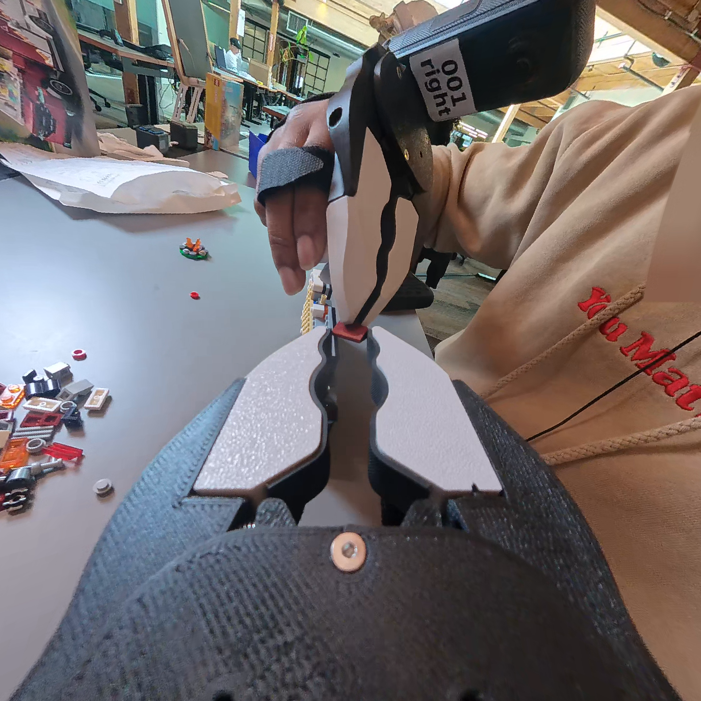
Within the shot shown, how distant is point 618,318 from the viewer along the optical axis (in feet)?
0.636

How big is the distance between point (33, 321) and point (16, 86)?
421 millimetres

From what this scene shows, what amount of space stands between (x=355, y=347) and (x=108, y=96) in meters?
5.787

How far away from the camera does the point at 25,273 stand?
265mm

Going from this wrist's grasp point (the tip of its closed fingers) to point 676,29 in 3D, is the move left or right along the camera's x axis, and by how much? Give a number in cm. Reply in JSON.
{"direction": "right", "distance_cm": 403.9}

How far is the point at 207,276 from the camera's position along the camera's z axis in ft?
1.157

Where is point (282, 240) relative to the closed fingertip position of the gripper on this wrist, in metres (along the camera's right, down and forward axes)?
(-0.035, -0.049, 0.010)

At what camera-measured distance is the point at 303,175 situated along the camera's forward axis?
13.7 centimetres

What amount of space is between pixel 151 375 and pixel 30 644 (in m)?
0.150

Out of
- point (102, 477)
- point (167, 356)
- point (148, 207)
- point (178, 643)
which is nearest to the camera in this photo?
point (178, 643)

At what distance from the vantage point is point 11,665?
0.113 meters

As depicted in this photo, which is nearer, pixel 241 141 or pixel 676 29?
pixel 241 141

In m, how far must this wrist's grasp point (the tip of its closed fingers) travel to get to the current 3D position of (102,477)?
0.165

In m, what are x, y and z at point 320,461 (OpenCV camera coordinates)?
(-0.007, 0.027, 0.071)

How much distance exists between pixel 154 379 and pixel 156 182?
1.072 feet

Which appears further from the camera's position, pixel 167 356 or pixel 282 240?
pixel 167 356

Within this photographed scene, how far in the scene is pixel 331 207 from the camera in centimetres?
13.6

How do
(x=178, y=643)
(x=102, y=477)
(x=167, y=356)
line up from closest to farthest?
(x=178, y=643)
(x=102, y=477)
(x=167, y=356)

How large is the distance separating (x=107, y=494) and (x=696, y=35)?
22.522 ft

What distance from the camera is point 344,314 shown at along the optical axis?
0.139 m

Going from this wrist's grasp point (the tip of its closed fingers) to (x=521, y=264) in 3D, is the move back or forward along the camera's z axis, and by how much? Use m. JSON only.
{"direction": "forward", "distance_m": 0.124}

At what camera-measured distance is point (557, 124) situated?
0.281 m

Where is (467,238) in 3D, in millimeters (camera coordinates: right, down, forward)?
(141, -135, 354)

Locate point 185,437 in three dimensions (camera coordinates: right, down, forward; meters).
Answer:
(-0.042, 0.022, 0.074)

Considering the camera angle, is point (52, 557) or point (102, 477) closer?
point (52, 557)

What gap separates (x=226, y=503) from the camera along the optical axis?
61 millimetres

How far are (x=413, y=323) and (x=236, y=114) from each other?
1138mm
